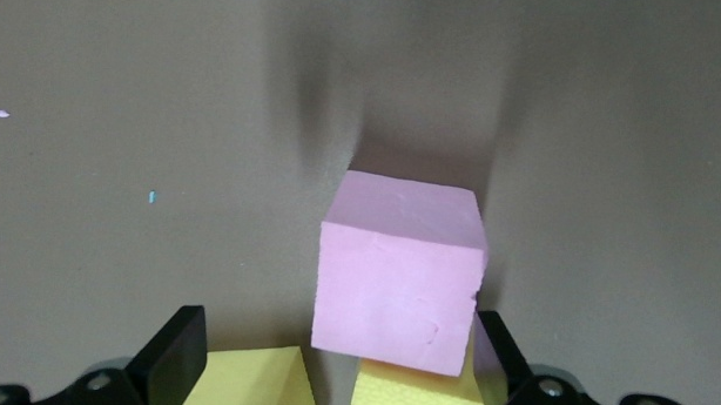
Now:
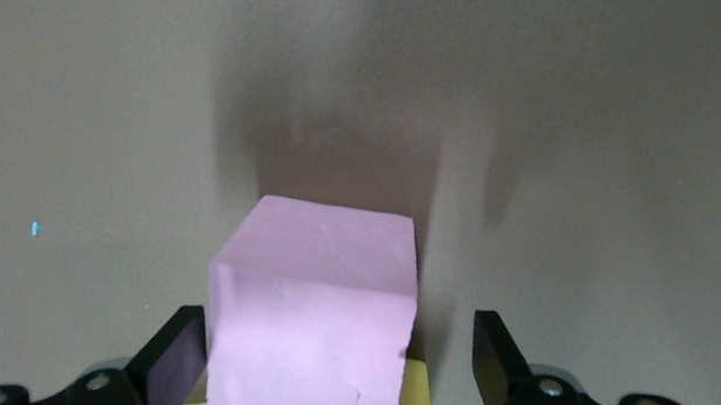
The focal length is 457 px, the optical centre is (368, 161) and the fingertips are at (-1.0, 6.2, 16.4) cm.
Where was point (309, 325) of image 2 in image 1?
[399, 272]
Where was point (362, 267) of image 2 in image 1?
[440, 227]
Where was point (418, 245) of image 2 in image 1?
[481, 213]
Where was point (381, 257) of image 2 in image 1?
[453, 220]
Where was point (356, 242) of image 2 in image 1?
[431, 209]
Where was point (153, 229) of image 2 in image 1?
[249, 199]
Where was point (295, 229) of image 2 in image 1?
[380, 198]
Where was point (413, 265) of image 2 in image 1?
[481, 227]
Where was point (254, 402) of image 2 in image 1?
[350, 334]
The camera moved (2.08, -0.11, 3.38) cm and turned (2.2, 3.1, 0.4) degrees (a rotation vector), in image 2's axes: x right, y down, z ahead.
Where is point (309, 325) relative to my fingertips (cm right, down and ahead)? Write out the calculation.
Same point in image 1: (399, 272)
Lens distortion: small
With the camera's turn undone = (399, 272) rotated by (-2.2, -3.1, -0.4) degrees = (375, 290)
Shift in x = 375 - 309 = 66 px
Pixels from centre = 375 - 368 = 7 px
Depth = (focal length * move right - pixels from centre * move ahead) / shift = (457 * 2.08 - 7 * 3.38) / 66 = (950.56 - 23.66) / 66 = 926.9 / 66 = 14.0 cm
Right of the camera = (x - centre x) * depth / focal length = (309 - 368) * 14.0 / 457 = -1.8 cm
Down from the camera = (y - centre y) * depth / focal length = (325 - 161) * 14.0 / 457 = 5.0 cm
Offset = (right, down, depth) - fingertips = (-1.8, 5.0, 14.0) - (-1.0, 6.2, 16.4) = (-0.8, -1.2, -2.4) cm
Between the fingers? maybe
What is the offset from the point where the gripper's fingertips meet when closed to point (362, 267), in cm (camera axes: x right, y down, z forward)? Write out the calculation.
Same point in image 1: (440, 227)
Lens distortion: small
With the camera's turn undone = (440, 227) rotated by (-2.2, -3.1, -0.4) degrees = (416, 244)
Shift in x = 416 - 362 = 54 px
Pixels from centre = 416 - 368 = 48 px
Depth = (focal length * move right - pixels from centre * move ahead) / shift = (457 * 2.08 - 48 * 3.38) / 54 = (950.56 - 162.24) / 54 = 788.32 / 54 = 14.6 cm
Right of the camera = (x - centre x) * depth / focal length = (362 - 368) * 14.6 / 457 = -0.2 cm
Down from the camera = (y - centre y) * depth / focal length = (267 - 161) * 14.6 / 457 = 3.4 cm
Offset = (right, down, depth) - fingertips = (-0.2, 3.4, 14.6) - (-1.0, 6.2, 16.4) = (0.8, -2.8, -1.8) cm
Between the fingers? no
